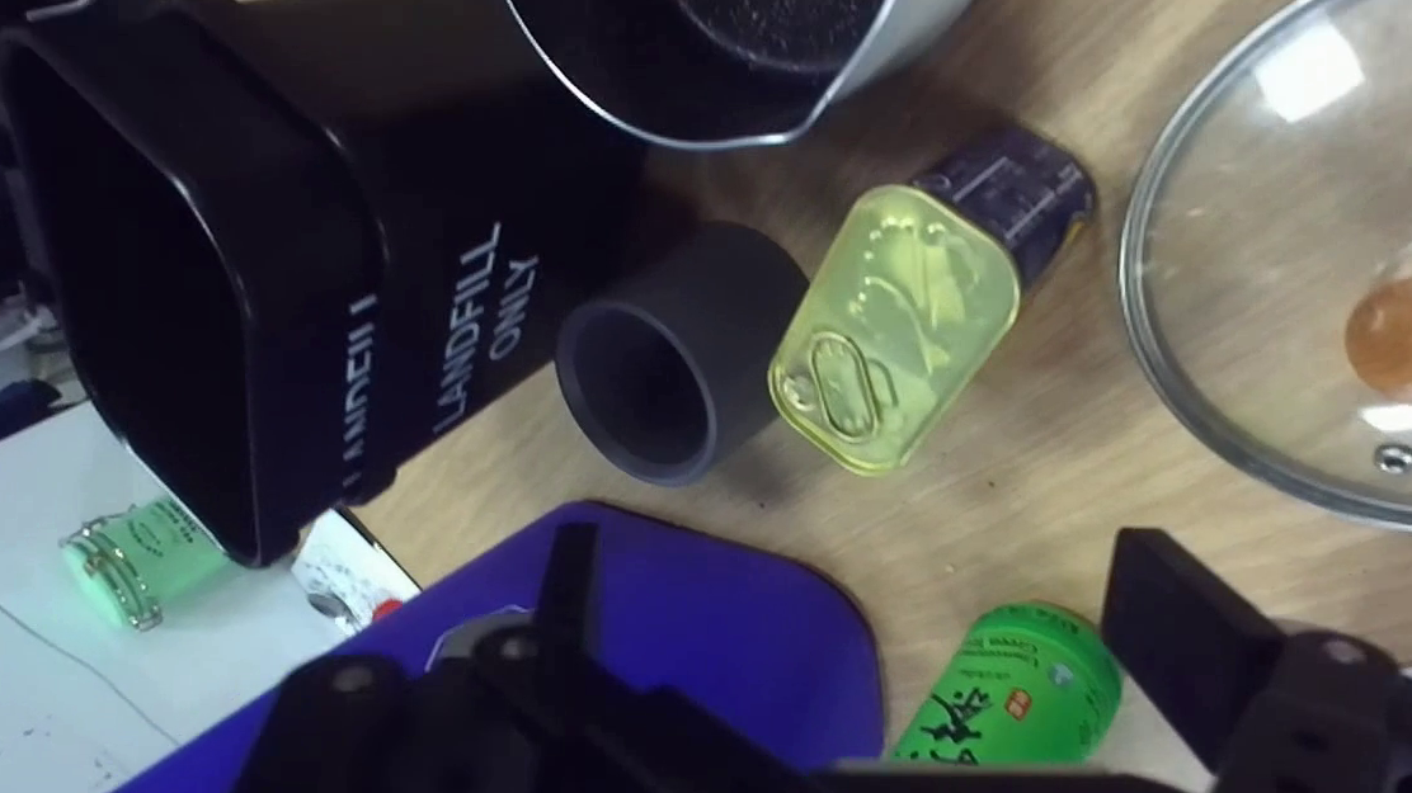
Q1. Where in the image do you see any table, and how far from the camera (in centimeters)? If something is missing from the image, reply 'none'.
A1. 1041,492, 36.7 centimeters

Q2. Point to the white pot, then give the depth in centimeters. If something is missing from the image, reply 'none'.
A2. 907,48, 28.5 centimeters

Q3. Give a pixel on a can, and its distance along the optical axis in centimeters. If something is missing from the image, reply 'none'.
A3. 930,327, 27.0 centimeters

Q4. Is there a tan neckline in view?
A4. No.

Q5. Find the dark cup and give the pixel. If something is missing from the image, reply 'none'.
A5. 739,321

